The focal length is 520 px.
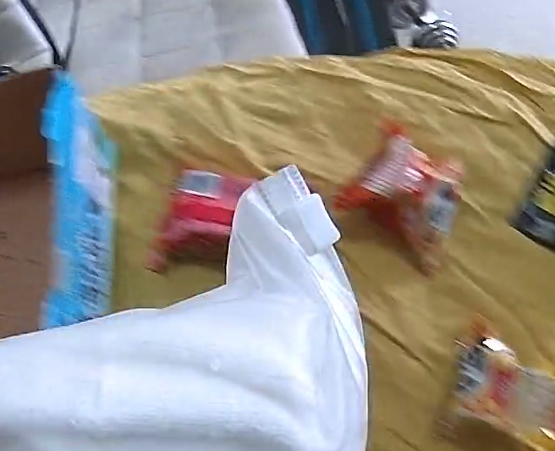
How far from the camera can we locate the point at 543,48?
133.8 centimetres

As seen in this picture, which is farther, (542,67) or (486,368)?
(542,67)

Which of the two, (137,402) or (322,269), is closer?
(137,402)

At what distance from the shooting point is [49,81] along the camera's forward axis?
0.991 feet

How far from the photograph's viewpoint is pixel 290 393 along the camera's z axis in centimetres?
8.5

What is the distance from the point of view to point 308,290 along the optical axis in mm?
105

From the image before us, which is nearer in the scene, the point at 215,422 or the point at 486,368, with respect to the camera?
the point at 215,422

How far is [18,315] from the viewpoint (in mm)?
335

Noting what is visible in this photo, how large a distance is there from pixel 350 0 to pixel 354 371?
133.0 cm

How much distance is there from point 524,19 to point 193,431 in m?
1.68

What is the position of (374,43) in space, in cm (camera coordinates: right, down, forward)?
(24.9, -45.5, 122.8)

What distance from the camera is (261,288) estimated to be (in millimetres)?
107

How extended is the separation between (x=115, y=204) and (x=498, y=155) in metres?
0.29

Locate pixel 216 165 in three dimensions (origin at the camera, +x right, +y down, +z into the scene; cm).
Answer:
(-4.3, -4.4, 37.6)

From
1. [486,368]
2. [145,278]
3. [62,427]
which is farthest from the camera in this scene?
[145,278]

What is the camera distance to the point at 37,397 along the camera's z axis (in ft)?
0.25

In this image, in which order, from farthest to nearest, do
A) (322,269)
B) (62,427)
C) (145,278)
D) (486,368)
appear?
1. (145,278)
2. (486,368)
3. (322,269)
4. (62,427)

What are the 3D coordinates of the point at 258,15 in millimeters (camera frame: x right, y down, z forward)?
(-19, -370, 865)

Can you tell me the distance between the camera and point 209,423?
79 mm

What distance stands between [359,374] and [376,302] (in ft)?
0.76

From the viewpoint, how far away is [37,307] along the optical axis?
1.103 feet
